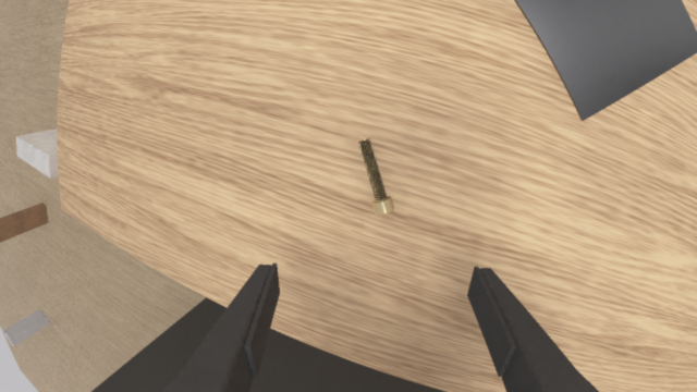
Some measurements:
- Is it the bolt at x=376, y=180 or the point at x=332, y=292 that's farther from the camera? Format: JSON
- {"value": "point at x=332, y=292"}
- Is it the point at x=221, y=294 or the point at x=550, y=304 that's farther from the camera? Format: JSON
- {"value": "point at x=221, y=294"}
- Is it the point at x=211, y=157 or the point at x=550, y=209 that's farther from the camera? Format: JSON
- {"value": "point at x=211, y=157"}
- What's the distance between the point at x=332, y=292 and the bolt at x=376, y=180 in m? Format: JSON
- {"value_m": 0.092}
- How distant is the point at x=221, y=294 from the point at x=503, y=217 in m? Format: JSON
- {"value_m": 0.230}
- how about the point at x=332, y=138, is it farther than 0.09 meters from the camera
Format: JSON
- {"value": true}
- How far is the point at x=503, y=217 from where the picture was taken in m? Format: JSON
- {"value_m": 0.198}
